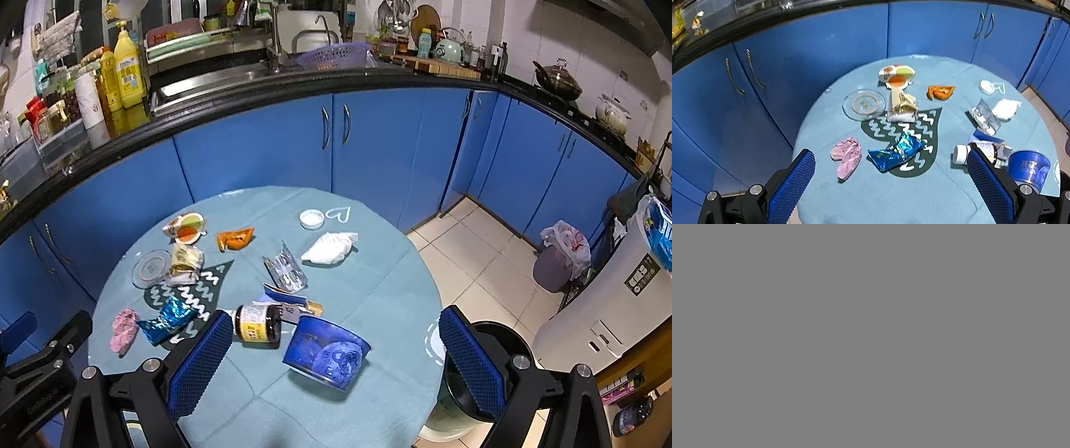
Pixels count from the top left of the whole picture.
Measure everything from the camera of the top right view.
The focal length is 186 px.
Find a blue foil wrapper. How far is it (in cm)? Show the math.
Pixel: (896, 151)
Edge pixels: (873, 164), (919, 139)
Size in the image = √((919 - 873)² + (164 - 139)²) = 52 px
Physical size ≈ 8.2 cm
Depth = focal length · physical size / size in the image = 186 · 8.2 / 52 = 29.3 cm
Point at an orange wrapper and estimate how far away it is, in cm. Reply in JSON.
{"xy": [940, 91], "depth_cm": 38.9}
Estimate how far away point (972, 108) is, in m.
0.369
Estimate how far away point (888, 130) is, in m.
0.328
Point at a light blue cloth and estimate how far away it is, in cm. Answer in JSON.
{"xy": [891, 208], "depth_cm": 23.1}
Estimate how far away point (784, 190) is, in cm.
7.0
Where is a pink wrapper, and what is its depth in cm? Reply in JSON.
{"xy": [845, 154], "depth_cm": 26.1}
